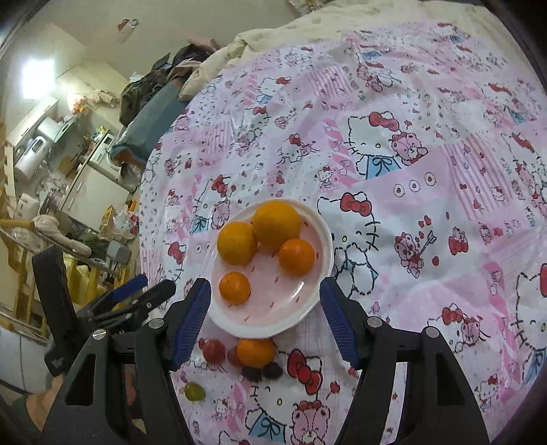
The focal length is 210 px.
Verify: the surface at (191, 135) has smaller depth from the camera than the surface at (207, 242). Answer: No
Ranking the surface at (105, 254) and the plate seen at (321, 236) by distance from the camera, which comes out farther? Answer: The surface at (105, 254)
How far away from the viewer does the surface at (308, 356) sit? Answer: 20.0 cm
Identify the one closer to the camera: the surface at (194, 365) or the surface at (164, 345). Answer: The surface at (164, 345)
